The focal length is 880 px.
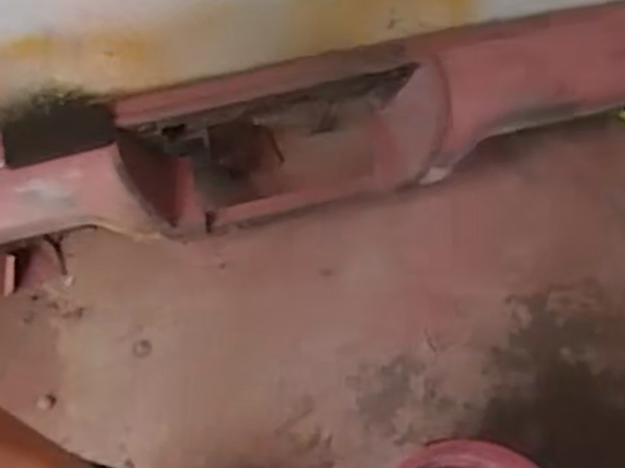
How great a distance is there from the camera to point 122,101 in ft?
4.452

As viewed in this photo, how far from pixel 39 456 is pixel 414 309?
41.32 inches

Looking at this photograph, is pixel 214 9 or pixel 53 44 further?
pixel 214 9

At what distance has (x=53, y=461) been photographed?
481 millimetres

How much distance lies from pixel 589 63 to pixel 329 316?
60.3 cm

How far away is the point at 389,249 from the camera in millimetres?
1521

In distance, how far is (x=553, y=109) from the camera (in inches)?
57.17

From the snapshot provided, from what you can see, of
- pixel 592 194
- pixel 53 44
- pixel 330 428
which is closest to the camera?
pixel 53 44

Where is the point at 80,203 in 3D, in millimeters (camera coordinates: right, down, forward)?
(-351, -46, 1302)

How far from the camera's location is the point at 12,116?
1.344 meters

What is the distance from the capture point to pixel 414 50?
149.7 cm

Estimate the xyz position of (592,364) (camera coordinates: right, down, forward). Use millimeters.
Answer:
(450, 211, 1475)

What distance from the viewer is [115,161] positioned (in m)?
1.305

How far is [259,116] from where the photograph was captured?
4.712ft

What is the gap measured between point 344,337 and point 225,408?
0.742 ft

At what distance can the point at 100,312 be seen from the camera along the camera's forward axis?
1.445 metres

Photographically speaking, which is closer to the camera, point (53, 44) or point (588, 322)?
point (53, 44)

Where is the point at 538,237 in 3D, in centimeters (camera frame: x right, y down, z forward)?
(38.7, 0.4, 156.0)

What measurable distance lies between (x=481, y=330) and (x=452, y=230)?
18.1 cm

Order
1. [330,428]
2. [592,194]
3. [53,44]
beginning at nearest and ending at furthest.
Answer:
[53,44] < [330,428] < [592,194]

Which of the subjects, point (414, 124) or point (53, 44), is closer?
point (53, 44)

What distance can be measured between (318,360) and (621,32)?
74.5cm

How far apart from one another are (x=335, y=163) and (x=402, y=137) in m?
0.134
